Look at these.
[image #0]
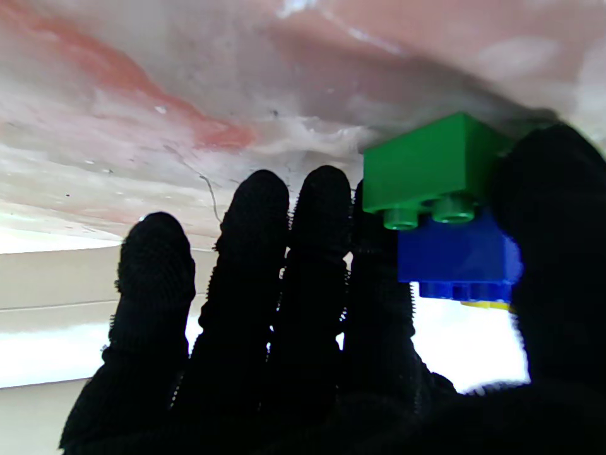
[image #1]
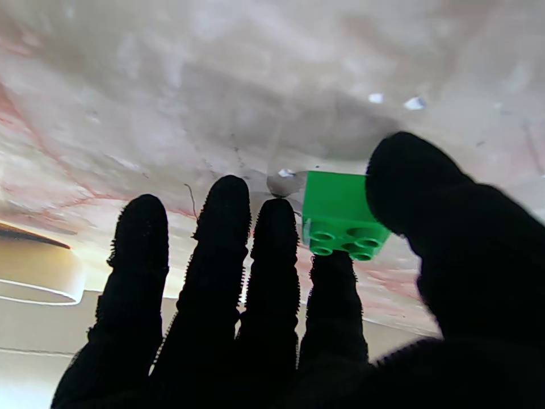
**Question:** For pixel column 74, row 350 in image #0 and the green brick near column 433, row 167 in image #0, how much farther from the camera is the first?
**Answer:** 27.1 cm

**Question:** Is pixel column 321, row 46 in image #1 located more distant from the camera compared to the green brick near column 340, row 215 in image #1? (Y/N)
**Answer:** N

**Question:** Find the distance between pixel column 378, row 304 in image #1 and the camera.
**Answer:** 30.0 cm

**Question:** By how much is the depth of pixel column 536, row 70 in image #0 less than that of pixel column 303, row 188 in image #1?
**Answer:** 6.7 cm

